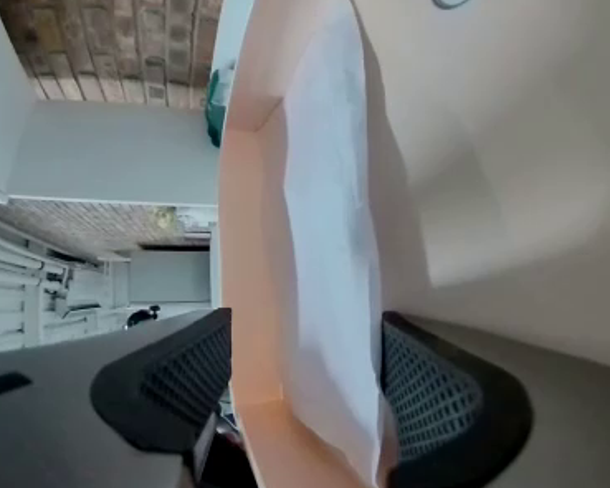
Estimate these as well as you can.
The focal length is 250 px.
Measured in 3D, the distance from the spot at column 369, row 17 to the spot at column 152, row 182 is 48.8 cm.
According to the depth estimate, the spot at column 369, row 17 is 10.2 cm from the camera.
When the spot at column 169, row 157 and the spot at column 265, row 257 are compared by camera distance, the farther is the spot at column 169, row 157.
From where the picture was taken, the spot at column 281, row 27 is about 13.2 cm away.
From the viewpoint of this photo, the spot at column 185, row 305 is 226.1 cm away.
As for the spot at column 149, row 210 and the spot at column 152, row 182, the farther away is the spot at column 149, row 210.
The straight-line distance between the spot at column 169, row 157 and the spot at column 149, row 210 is 109.5 cm.
